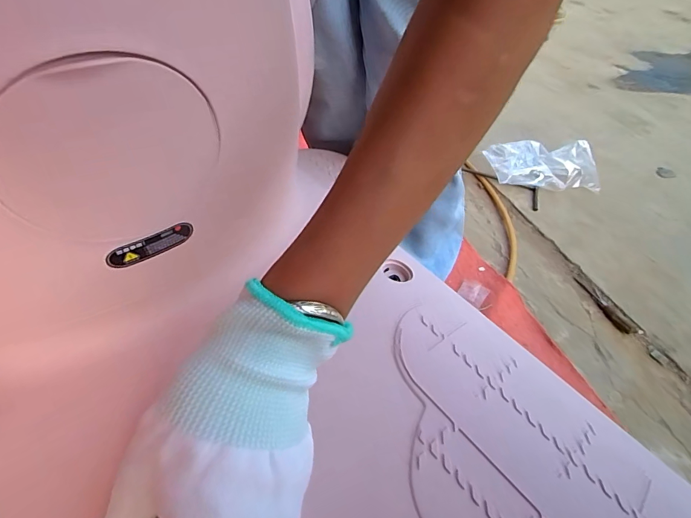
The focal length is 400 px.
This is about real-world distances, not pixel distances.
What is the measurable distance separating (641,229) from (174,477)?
1130 millimetres

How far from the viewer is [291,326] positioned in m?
0.154

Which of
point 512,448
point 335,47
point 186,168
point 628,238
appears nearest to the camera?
point 186,168

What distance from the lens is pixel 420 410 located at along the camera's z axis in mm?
232

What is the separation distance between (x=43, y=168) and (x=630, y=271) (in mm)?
973

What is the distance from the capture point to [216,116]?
7.41 inches

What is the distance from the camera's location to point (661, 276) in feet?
2.561

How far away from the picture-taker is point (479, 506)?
0.198m

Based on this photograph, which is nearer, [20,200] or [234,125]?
[20,200]

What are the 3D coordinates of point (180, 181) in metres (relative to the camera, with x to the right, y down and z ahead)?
(-0.077, -0.037, 0.200)

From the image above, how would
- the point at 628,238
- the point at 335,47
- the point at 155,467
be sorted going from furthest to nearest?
the point at 628,238 → the point at 335,47 → the point at 155,467

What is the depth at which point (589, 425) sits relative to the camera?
23.4 cm

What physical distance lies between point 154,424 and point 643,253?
1045 millimetres

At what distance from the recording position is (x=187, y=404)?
14.9cm

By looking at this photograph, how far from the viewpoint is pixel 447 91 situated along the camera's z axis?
15.9 centimetres

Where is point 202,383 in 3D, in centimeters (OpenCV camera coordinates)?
(-5.1, 4.5, 15.2)

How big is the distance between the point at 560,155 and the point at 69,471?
1.209 m

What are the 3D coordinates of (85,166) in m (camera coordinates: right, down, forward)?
(-0.100, -0.036, 0.167)

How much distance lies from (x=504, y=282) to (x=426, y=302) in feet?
1.676

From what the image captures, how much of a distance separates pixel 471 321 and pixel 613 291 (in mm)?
648

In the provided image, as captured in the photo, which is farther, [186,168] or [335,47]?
[335,47]

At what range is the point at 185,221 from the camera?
0.219 m
